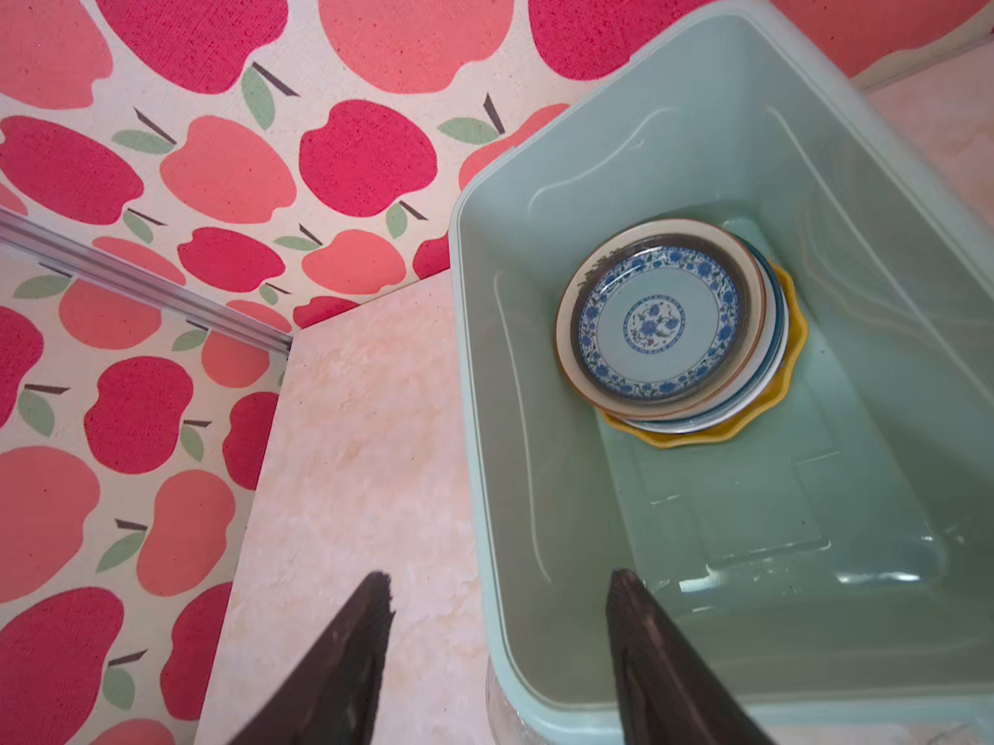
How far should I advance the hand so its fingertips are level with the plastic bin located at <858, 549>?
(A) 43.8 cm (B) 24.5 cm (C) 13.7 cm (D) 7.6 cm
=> C
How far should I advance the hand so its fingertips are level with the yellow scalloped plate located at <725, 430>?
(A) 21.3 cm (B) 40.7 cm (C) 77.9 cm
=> A
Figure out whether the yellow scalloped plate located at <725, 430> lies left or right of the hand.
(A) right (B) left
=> A
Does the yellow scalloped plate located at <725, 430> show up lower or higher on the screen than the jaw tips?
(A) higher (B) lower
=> A
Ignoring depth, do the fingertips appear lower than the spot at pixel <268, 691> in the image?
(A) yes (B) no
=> B
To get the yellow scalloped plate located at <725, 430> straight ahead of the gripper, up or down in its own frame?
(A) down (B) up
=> A
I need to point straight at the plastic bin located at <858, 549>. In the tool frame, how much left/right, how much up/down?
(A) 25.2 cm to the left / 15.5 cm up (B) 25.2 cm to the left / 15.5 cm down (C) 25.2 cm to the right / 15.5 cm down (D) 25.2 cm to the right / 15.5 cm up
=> C
